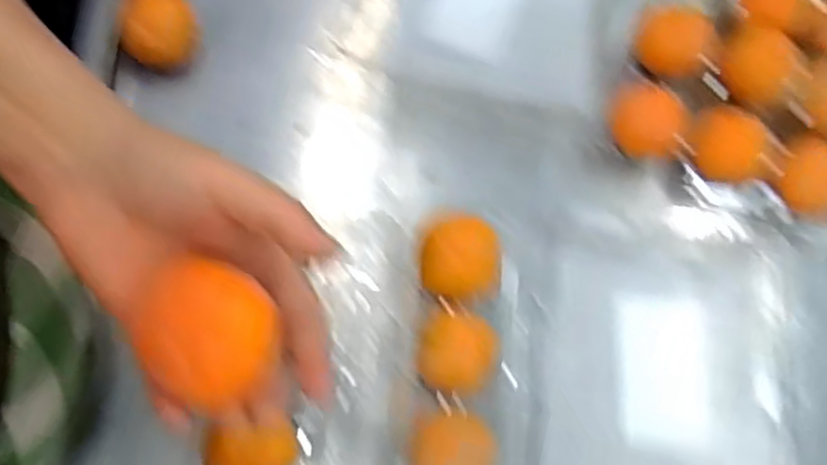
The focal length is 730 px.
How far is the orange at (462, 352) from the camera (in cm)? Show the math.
Opposite edges: (460, 311), (461, 395)
Real span ≈ 5.4 cm
Apparent span = √((461 − 460)² + (395 − 311)²) = 84 px
Distance from the camera = focal length × real span / apparent span = 730 × 5.4 / 84 = 46.9 cm
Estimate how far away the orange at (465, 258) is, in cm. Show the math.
Opposite edges: (460, 212), (460, 302)
Real span ≈ 6.0 cm
Apparent span = 302 − 212 = 90 px
Distance from the camera = focal length × real span / apparent span = 730 × 6.0 / 90 = 48.7 cm
